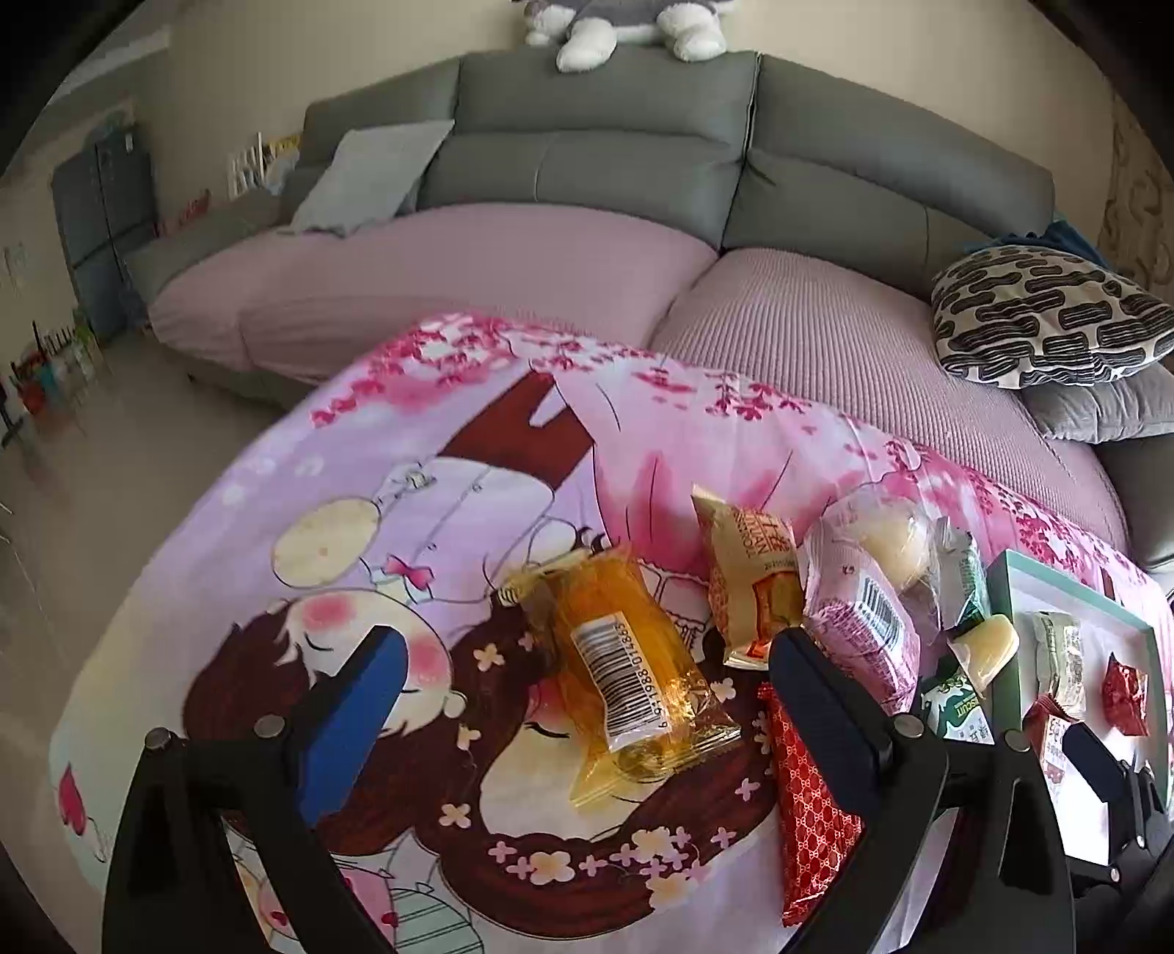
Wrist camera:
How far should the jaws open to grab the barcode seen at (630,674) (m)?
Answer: 0.02 metres
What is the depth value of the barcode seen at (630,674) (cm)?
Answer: 15 centimetres
